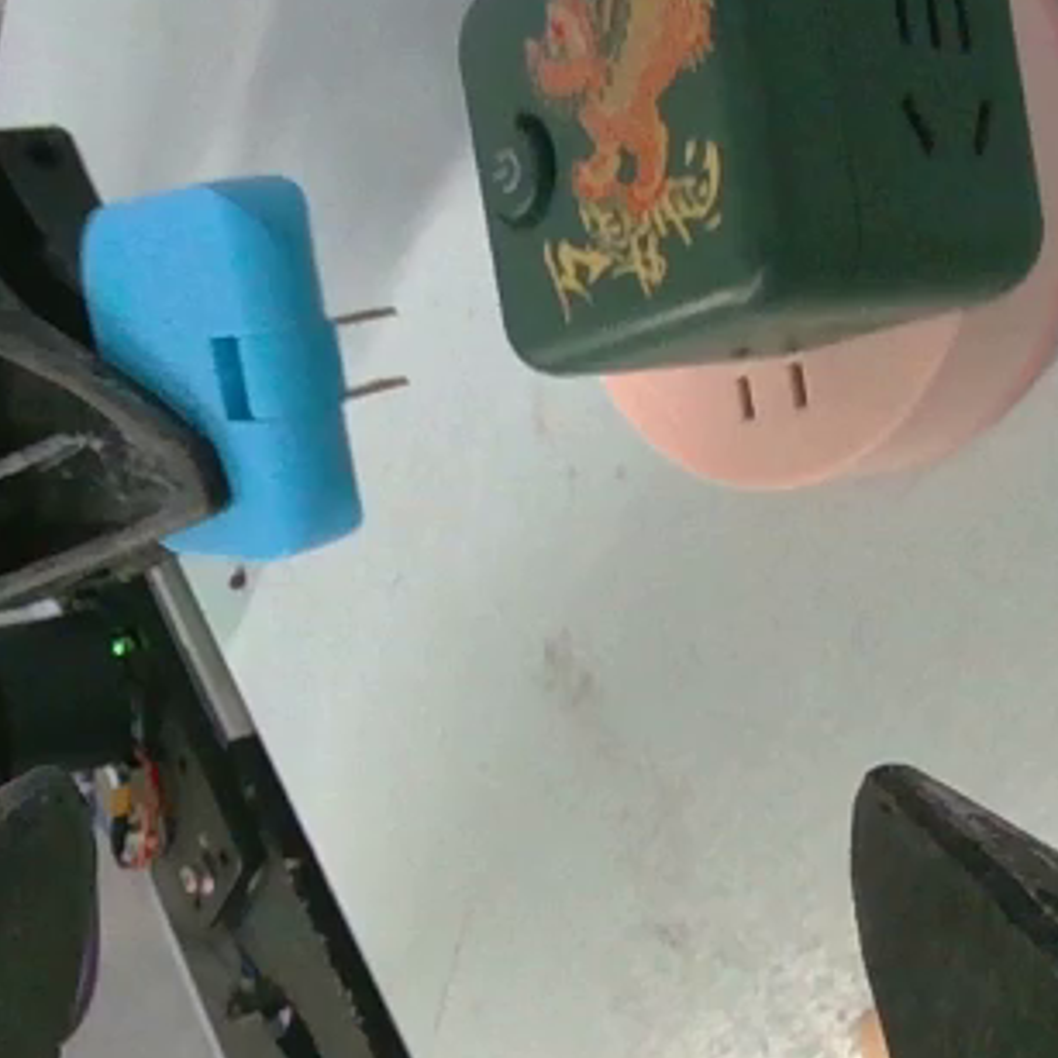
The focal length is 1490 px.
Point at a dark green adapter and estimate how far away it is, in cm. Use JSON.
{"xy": [739, 60], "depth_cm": 17.5}
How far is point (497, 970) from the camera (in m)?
0.421
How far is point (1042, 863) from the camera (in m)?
0.110
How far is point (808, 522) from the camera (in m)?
0.294
